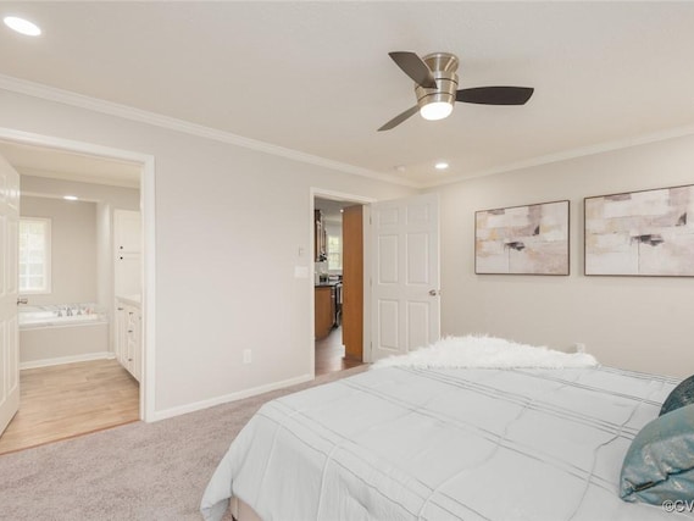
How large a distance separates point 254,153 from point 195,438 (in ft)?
8.05

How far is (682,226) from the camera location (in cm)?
299

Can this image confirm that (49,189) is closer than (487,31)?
No

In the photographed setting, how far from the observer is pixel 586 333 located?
3550mm

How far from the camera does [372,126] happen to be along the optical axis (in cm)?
303

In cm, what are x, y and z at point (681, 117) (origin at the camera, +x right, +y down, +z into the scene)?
(263, -112, 284)

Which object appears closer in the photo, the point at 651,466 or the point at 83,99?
the point at 651,466

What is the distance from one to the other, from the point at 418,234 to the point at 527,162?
142 cm

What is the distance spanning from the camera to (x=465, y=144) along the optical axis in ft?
11.4

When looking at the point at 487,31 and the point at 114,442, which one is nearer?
the point at 487,31

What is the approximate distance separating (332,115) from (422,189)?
260 centimetres

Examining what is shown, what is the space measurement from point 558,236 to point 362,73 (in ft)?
8.90

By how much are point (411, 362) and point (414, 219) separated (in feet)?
7.22

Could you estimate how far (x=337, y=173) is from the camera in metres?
4.17

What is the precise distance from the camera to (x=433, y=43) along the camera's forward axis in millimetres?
1886

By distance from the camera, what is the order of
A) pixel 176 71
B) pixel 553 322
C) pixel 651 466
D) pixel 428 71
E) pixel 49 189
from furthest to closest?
pixel 49 189, pixel 553 322, pixel 176 71, pixel 428 71, pixel 651 466

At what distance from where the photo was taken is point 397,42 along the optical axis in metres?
1.88

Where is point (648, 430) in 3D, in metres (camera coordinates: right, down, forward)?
(0.86, 0.48, 1.02)

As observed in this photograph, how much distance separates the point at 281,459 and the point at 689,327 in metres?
3.52

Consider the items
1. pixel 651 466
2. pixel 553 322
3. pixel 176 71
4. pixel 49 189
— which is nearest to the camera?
pixel 651 466

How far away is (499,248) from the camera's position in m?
4.16

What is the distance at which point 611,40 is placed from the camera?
1.86 m

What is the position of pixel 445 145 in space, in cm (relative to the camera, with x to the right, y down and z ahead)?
(96, -111, 351)
